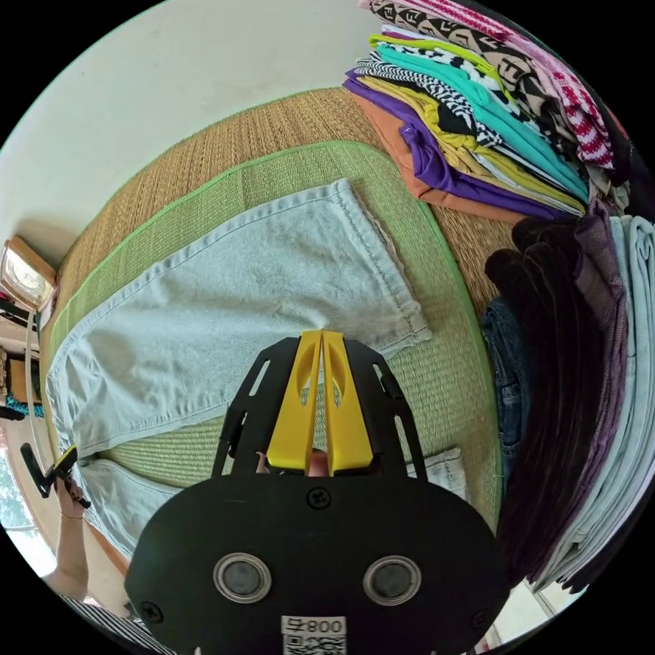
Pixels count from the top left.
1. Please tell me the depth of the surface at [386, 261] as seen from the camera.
about 0.160 meters
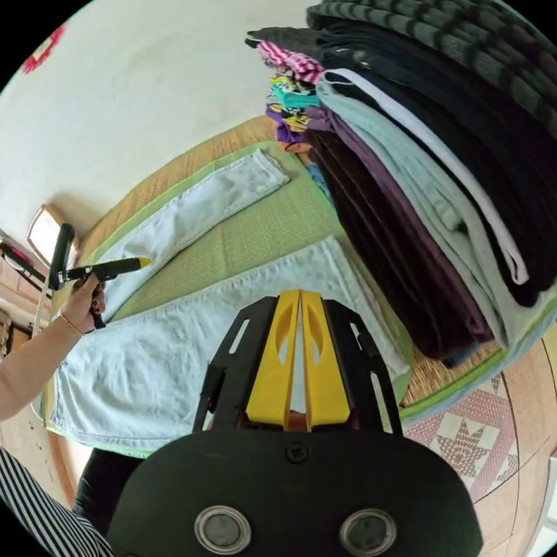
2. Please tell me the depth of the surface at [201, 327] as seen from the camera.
about 0.241 meters
